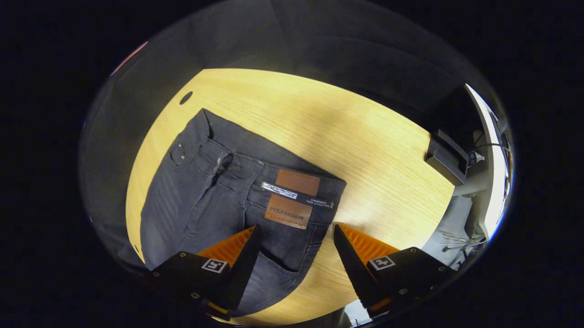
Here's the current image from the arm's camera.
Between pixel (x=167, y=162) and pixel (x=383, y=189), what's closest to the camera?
The nearer one is pixel (x=383, y=189).
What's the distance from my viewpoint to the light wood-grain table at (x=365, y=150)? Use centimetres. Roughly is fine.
Depth: 16cm.
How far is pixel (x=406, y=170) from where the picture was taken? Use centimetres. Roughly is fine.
Approximately 14cm.
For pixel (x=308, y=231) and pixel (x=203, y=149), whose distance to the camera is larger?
Pixel (x=203, y=149) sits farther back.
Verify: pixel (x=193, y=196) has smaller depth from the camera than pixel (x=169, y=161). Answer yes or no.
Yes
